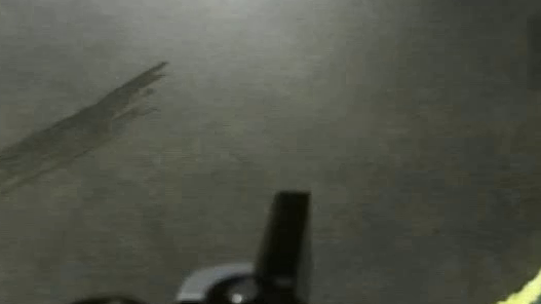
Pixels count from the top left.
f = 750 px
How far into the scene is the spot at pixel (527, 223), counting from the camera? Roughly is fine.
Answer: 233 millimeters.
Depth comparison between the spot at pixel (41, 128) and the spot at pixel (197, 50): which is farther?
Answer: The spot at pixel (41, 128).
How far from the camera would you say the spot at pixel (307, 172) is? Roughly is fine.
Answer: 257 millimeters.
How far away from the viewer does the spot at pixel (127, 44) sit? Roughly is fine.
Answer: 263 millimeters.
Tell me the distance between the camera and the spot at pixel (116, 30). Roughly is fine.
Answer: 261 millimeters.
